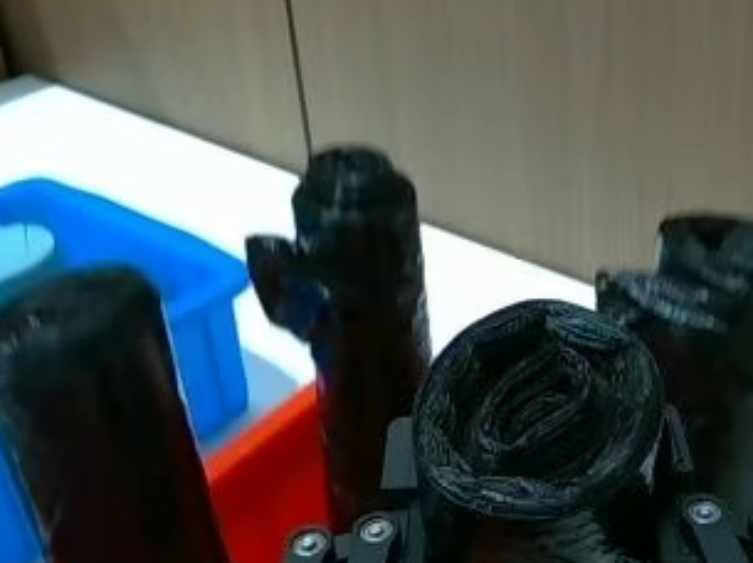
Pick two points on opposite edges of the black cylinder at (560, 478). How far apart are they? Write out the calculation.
Actual span ≈ 3.3 cm
Edge pixels: (419, 483), (654, 475)
Span in the image = √((654 - 419)² + (483 - 475)²) = 235 px
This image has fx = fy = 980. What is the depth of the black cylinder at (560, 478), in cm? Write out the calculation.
Depth = focal length · actual span / span in the image = 980 · 3.3 / 235 = 13.8 cm
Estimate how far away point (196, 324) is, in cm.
40.8
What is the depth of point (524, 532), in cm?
12.8
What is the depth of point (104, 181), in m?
0.68
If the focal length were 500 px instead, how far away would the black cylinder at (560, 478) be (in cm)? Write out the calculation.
Depth = focal length · actual span / span in the image = 500 · 3.3 / 235 = 7.0 cm
